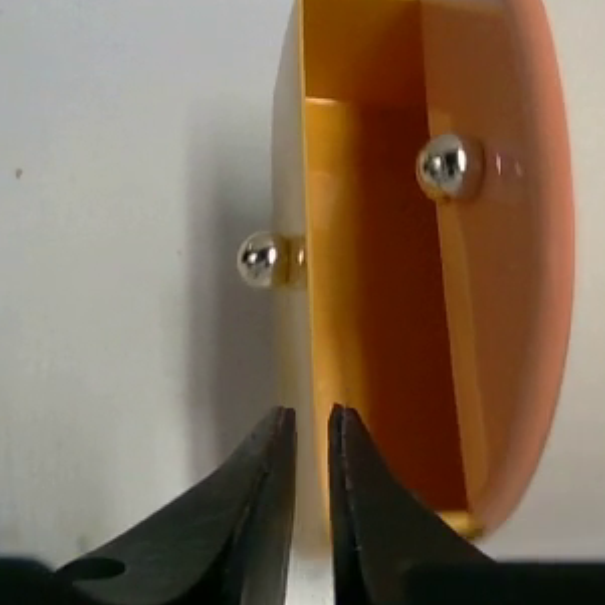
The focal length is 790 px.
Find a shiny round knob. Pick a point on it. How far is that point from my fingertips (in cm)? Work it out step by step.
Where the fingertips would meet: at (312, 427), depth ≈ 14.9 cm
Shiny round knob: at (451, 165), depth ≈ 24.8 cm
Ahead = object depth − fingertip depth = 24.8 − 14.9 = 9.9 cm
Right of the fingertips ≈ 3.9 cm
Down from the fingertips ≈ -7.1 cm
Straight-line distance = √(ahead² + right² + down²) = √(9.9² + 3.9² + (-7.1)²) = 12.8 cm
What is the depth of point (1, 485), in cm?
39.0
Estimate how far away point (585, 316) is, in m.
0.208
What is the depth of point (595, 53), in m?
0.223
